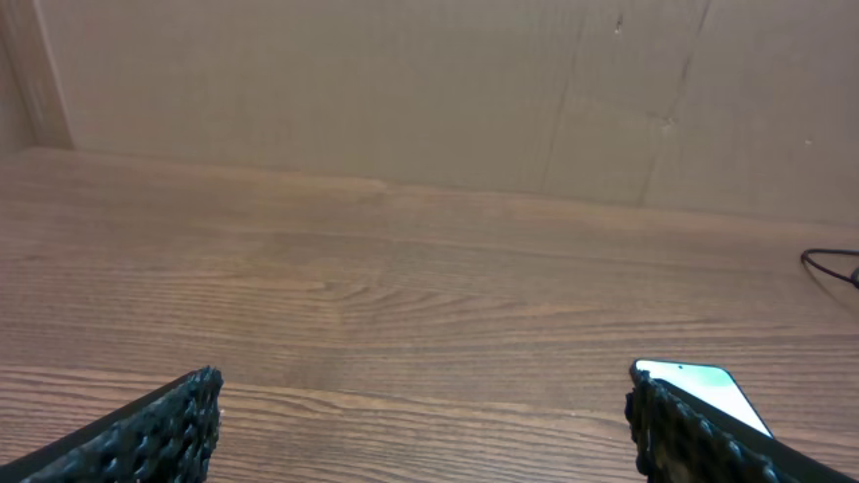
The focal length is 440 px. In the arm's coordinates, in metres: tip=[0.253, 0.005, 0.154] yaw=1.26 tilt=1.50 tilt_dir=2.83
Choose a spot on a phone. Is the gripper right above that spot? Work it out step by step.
Phone: pixel (705, 381)
Going straight down, the gripper lands: below the picture
Offset right in the picture ≈ 0.222 m
Offset up in the picture ≈ 0.160 m
Picture right, in the arm's axes = (cos(yaw), sin(yaw)) = (cos(1.26), sin(1.26)) = (0.306, 0.952)
Picture up, in the arm's axes = (-sin(yaw), cos(yaw)) = (-0.952, 0.306)
Move = offset right × picture right + offset up × picture up = 0.222 × (0.306, 0.952) + 0.160 × (-0.952, 0.306) = (-0.084, 0.260) m
Goal = tip + move = (0.253, 0.005) + (-0.084, 0.260) = (0.169, 0.265) m
Distance to move = √((-0.084)² + 0.260²) = 0.273 m
Lined up (within 0.02 m)? 0.273 ≥ 0.02, so no
